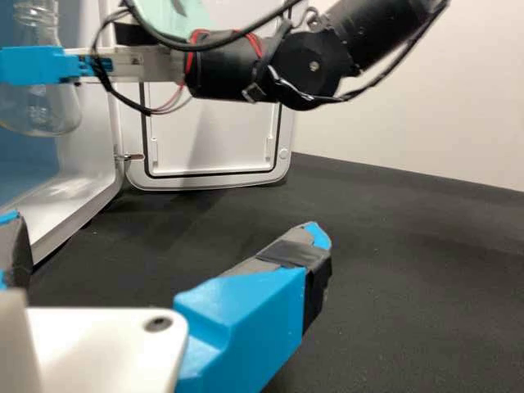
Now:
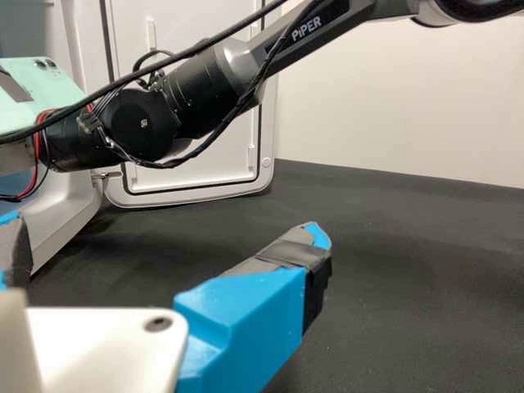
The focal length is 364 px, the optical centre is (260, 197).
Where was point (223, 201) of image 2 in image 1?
[239, 190]
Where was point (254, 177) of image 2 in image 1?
[270, 167]
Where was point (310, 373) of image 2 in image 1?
[322, 356]
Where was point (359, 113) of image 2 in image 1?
[377, 110]
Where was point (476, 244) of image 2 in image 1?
[487, 246]
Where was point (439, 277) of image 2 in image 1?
[449, 275]
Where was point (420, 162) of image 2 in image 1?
[435, 162]
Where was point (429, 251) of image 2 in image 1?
[441, 250]
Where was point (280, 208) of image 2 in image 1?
[295, 199]
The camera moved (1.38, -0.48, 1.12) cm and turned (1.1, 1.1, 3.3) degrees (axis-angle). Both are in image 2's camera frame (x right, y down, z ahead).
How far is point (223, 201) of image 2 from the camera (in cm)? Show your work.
Match in image 1: (239, 190)
Lens distortion: small
Corrected for the turn = (239, 190) rotated by (-1.1, -1.1, -3.3) degrees = (232, 198)
Disparity in x = 232 - 223 = 9 px, too small to triangulate
Depth ≈ 60.3 cm
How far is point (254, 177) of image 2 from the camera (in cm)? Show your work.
Match in image 1: (270, 167)
Lens distortion: small
Corrected for the turn = (270, 167) rotated by (-1.1, -1.1, -3.3) degrees = (261, 174)
Disparity in x = 261 - 254 = 7 px, too small to triangulate
Depth ≈ 61.8 cm
